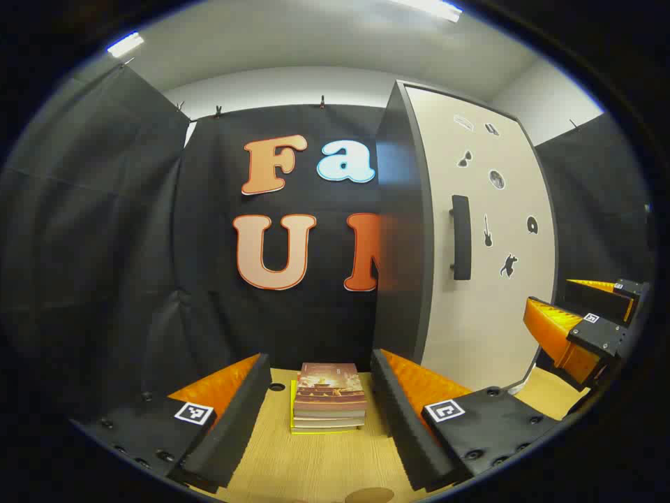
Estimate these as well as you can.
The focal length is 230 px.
Please report how much more distance separates the camera from the point at (x=153, y=222) than from the point at (x=432, y=314). In cm, please. Use a full sentence.
=> Along the optical axis, the point at (x=153, y=222) is offset behind the point at (x=432, y=314) by 34.9 centimeters.
Compute the depth of the point at (x=227, y=409) in camera coordinates. In cm, please. Use a full sentence.
=> The distance between the lens and the point at (x=227, y=409) is 6.8 centimeters.
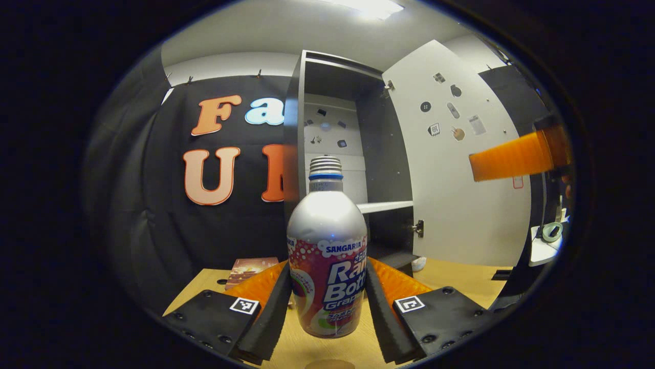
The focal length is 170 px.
Please report how much more distance separates the camera from the point at (x=221, y=130) than from the coaster seen at (x=250, y=269). In cm, please. Use a full sentence.
=> Along the optical axis, the point at (x=221, y=130) is offset behind the coaster seen at (x=250, y=269) by 25.8 centimeters.
Compute the depth of the point at (x=410, y=220) in camera coordinates. In cm, please. Use a full sentence.
=> The distance between the lens and the point at (x=410, y=220) is 45.9 centimeters.
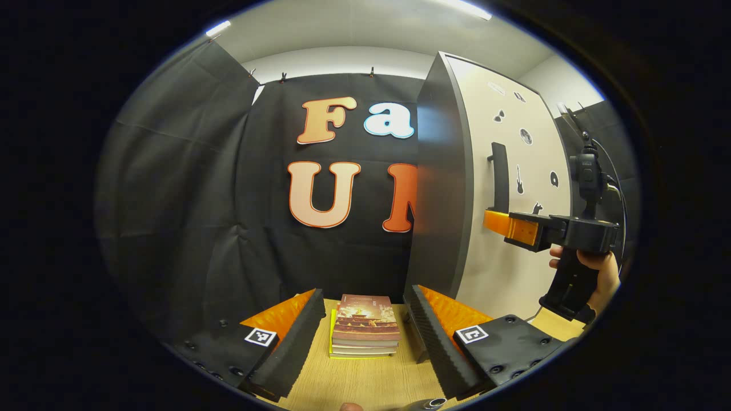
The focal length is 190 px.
Please report how much more distance separates the camera from the point at (x=282, y=289) than from the dark cabinet seen at (x=440, y=188). In cm, please. Use a full sentence.
=> Along the optical axis, the point at (x=282, y=289) is offset behind the dark cabinet seen at (x=440, y=188) by 35.2 centimeters.
Compute the depth of the point at (x=227, y=214) in camera coordinates. In cm, please. Use a full sentence.
=> The distance between the lens and the point at (x=227, y=214) is 66.0 centimeters.
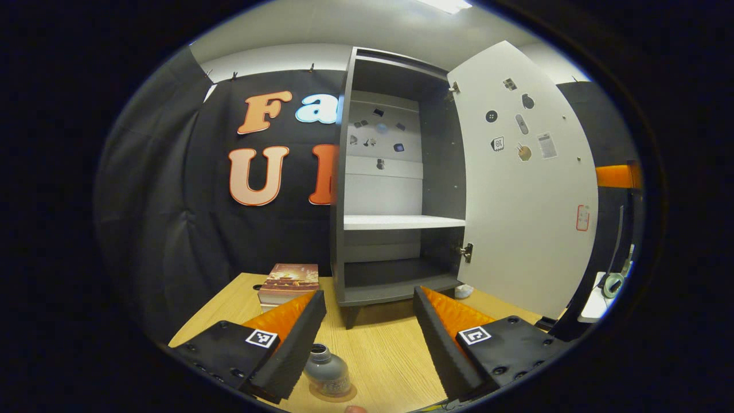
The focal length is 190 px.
Please report how much more distance separates the camera from the point at (x=235, y=240) than from the point at (x=365, y=70). In cm, please. Use a full sentence.
=> Along the optical axis, the point at (x=235, y=240) is offset behind the point at (x=365, y=70) by 23.1 centimeters.
Compute the depth of the point at (x=365, y=85) in camera coordinates. In cm, please. Use a full sentence.
=> The distance between the lens and the point at (x=365, y=85) is 58.5 centimeters.
